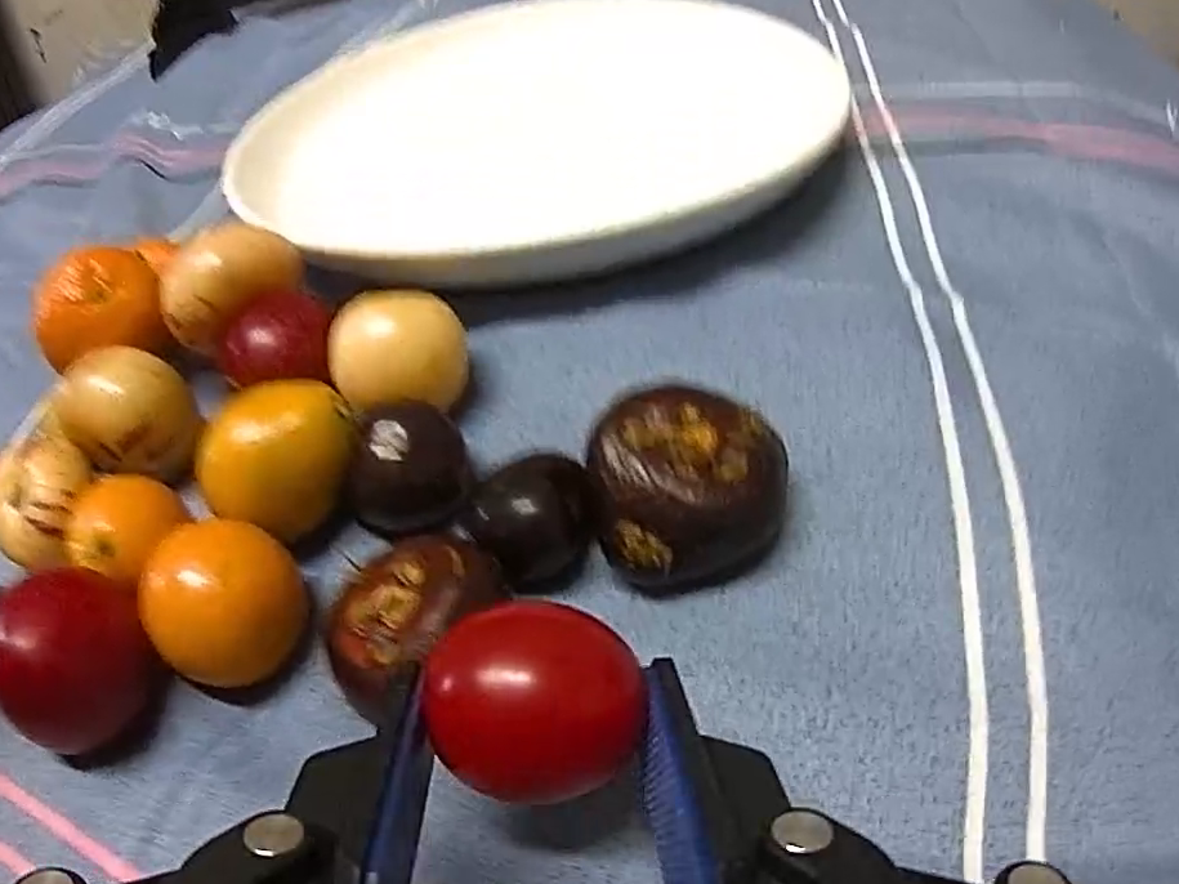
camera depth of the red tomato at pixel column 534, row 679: 10.4 cm.
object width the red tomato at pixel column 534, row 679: 3.2 cm.
